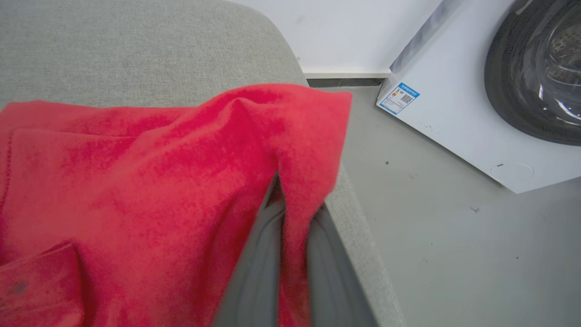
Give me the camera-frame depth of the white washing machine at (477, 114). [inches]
Approximately 27.4 in
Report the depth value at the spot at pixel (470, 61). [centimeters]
Approximately 59.5 cm
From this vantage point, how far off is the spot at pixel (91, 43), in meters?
Approximately 0.181 m
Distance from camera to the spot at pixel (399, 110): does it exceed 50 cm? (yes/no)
Yes
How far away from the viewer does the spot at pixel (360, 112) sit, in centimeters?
Approximately 83.0 cm
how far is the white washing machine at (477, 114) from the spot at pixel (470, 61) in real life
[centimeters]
Approximately 19.4 cm
